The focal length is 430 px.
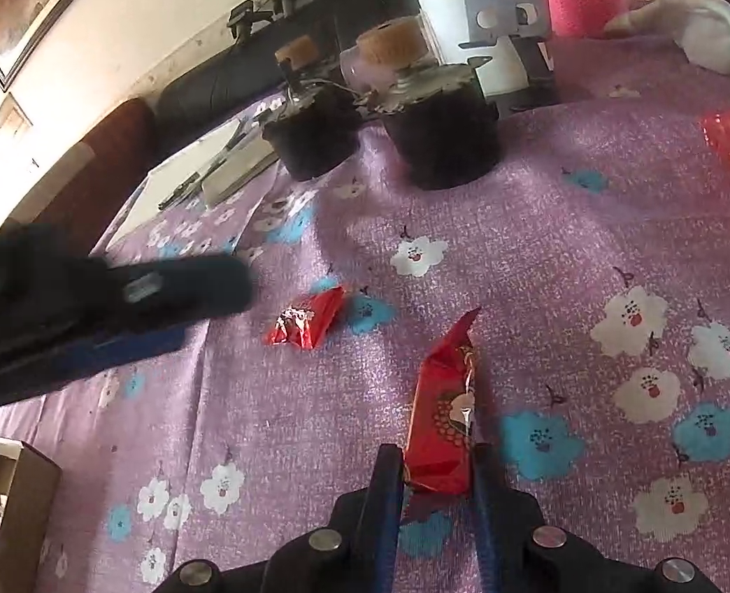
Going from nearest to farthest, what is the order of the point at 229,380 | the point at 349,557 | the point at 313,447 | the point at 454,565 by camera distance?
the point at 349,557 → the point at 454,565 → the point at 313,447 → the point at 229,380

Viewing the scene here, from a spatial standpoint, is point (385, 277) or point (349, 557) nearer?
point (349, 557)

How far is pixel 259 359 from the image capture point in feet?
0.66

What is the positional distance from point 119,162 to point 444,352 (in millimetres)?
1758

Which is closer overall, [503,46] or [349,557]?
[349,557]

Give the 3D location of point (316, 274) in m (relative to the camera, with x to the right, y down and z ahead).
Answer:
(-0.024, -0.011, 0.215)

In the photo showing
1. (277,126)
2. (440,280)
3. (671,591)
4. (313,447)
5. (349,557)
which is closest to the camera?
(671,591)

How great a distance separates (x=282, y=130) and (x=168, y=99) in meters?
1.53

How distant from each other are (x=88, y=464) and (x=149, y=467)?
77mm

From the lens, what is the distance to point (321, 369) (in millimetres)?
177

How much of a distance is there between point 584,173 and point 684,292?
85 millimetres

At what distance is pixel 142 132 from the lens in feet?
5.20

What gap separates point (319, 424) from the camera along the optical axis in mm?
160

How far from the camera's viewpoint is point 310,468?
0.486ft

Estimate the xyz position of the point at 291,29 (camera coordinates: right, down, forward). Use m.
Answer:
(-0.276, -0.887, 1.221)

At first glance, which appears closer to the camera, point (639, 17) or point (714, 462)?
point (714, 462)

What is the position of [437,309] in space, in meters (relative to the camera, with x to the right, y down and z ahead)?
(0.029, 0.005, 0.168)

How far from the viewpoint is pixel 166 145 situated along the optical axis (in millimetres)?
1530

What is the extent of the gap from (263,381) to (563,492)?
136 mm

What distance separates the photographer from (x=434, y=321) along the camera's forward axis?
0.17 m

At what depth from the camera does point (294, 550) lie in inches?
2.85

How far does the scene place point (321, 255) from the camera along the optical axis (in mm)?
219

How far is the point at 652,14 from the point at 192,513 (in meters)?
0.41
